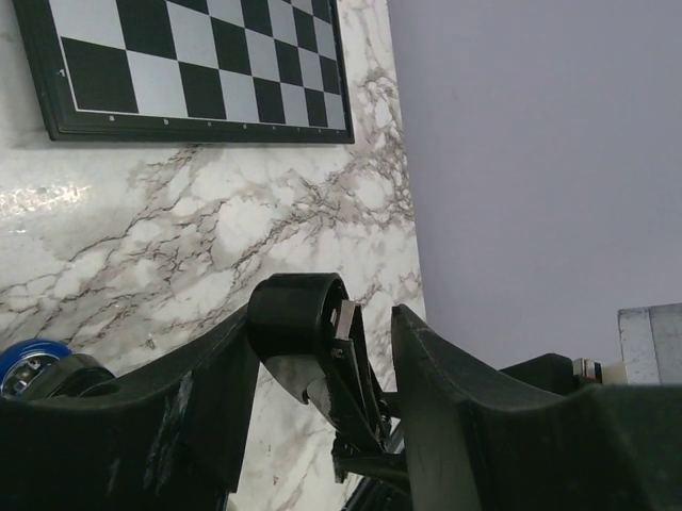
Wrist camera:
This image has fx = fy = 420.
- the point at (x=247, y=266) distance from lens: 34.4 centimetres.
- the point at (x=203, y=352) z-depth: 9.7 centimetres.
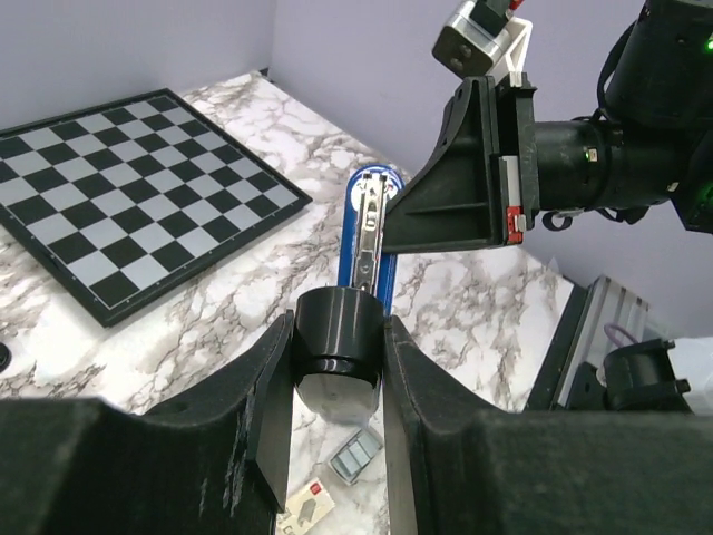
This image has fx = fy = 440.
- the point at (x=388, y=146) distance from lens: 81.9 centimetres.
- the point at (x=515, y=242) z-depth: 24.7 centimetres.
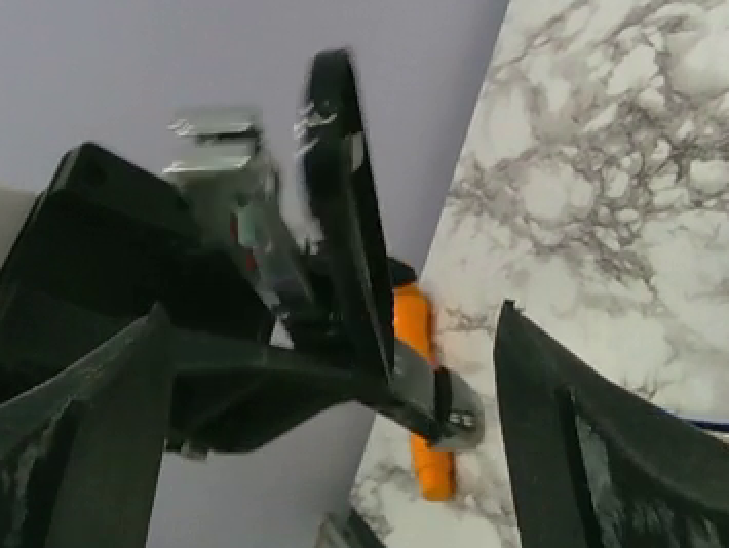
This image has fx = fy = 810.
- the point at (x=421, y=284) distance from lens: 86.0 centimetres.
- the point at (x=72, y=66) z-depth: 76.6 centimetres.
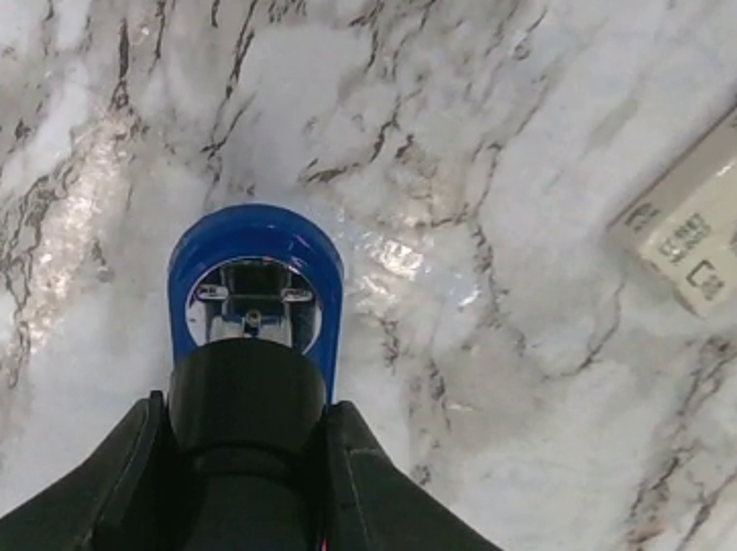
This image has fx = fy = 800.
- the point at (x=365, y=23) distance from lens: 19.9 centimetres.
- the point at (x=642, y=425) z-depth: 25.0 centimetres.
